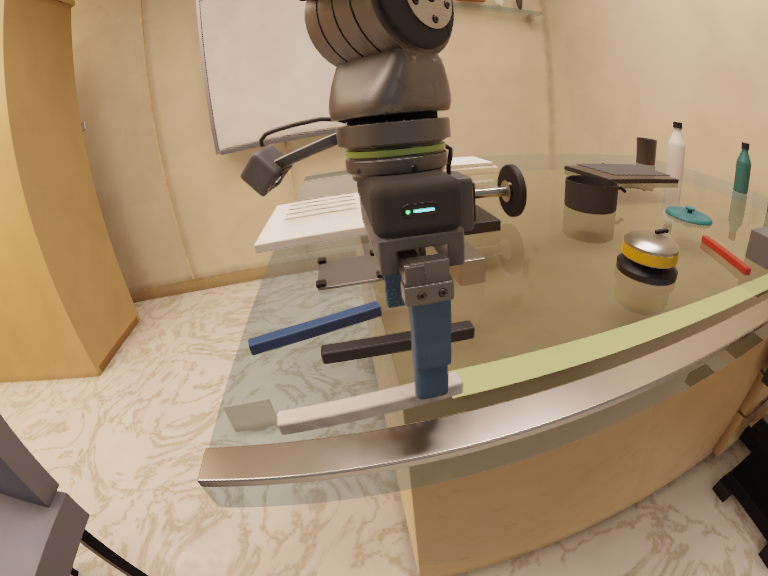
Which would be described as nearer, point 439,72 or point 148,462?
point 439,72

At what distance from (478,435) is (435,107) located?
195 mm

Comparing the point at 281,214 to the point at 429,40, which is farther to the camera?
the point at 281,214

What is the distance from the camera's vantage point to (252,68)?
175.8cm

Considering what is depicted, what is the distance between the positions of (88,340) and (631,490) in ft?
7.987

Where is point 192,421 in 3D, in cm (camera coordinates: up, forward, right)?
(-55.0, 124.2, -78.8)

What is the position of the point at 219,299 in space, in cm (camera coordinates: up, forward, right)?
(-7.8, 222.0, -111.1)

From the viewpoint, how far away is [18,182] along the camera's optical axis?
3.245 feet

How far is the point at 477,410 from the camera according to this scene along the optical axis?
0.219 meters

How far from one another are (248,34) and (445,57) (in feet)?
4.142

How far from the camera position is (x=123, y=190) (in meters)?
2.002

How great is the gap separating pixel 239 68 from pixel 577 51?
2.135 meters

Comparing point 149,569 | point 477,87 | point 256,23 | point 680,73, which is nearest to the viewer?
point 149,569

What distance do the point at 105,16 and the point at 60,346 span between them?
7.309 feet

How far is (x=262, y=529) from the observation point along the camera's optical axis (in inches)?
32.84

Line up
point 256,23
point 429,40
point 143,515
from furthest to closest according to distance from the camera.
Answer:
point 256,23 > point 143,515 > point 429,40

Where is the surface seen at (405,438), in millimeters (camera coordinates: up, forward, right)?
(-93, 206, 13)

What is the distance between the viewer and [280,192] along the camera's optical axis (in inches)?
87.74

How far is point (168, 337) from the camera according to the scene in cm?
184.1

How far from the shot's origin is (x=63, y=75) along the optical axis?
118.1 cm

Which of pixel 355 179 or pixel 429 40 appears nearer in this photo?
pixel 429 40

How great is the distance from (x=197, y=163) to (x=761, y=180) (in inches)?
119.92

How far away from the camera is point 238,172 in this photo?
212.0 centimetres
